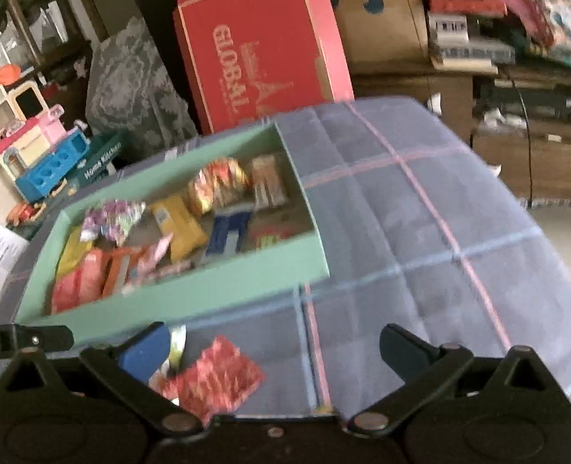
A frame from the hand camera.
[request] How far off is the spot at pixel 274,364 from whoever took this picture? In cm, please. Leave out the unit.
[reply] 25.2
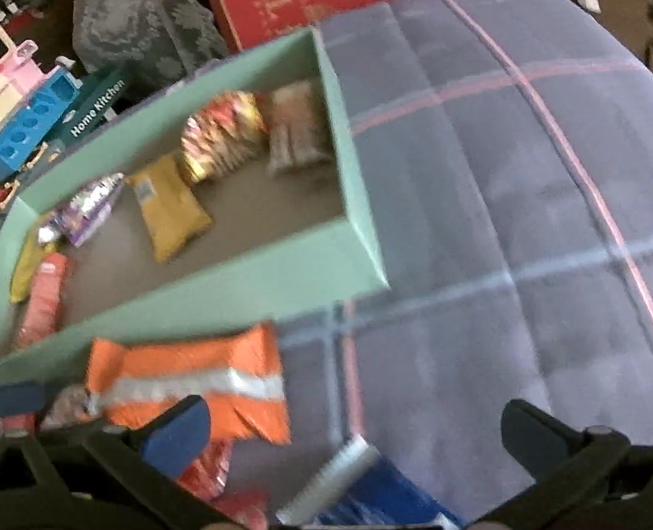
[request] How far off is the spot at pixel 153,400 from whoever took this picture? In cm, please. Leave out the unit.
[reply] 21.1
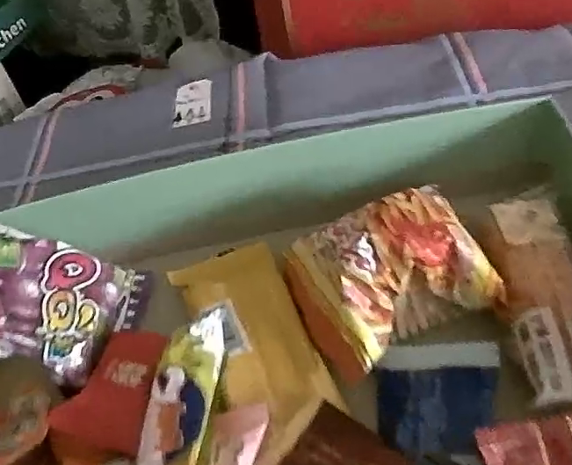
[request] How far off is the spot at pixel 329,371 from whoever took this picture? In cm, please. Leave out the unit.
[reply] 27.6
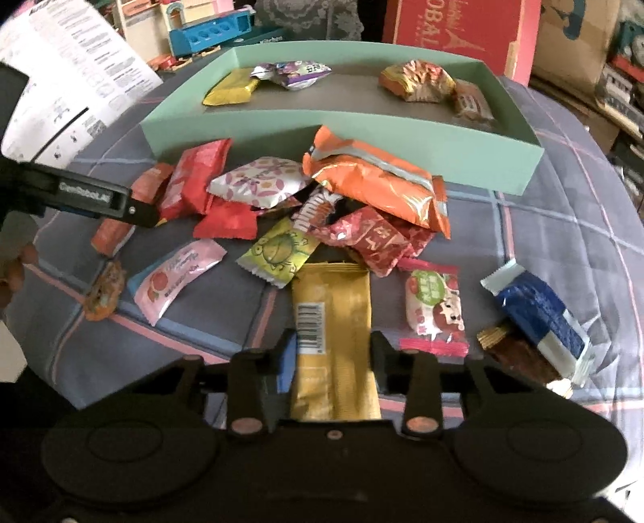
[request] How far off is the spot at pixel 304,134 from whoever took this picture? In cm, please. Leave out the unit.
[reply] 23.0
